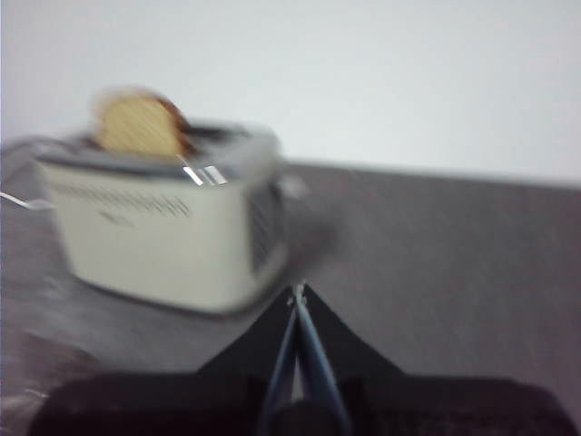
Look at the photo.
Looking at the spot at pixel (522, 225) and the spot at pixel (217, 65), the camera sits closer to the spot at pixel (522, 225).
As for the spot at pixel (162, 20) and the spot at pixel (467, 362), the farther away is the spot at pixel (162, 20).
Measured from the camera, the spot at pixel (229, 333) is 424 mm away.
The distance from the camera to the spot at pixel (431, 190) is 705 mm.
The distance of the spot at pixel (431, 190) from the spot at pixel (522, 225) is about 158 mm.
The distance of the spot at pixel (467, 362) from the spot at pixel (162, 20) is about 790 mm.
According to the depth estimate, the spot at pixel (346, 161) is 829 mm from the camera.
